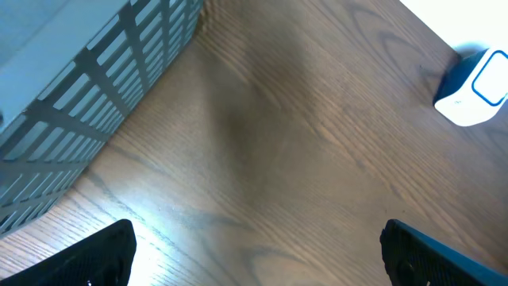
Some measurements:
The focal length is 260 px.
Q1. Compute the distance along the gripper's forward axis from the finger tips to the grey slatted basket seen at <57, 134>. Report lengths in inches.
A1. Around 3.8 in

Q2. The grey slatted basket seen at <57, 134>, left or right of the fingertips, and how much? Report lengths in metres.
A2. 0.143 m to the left

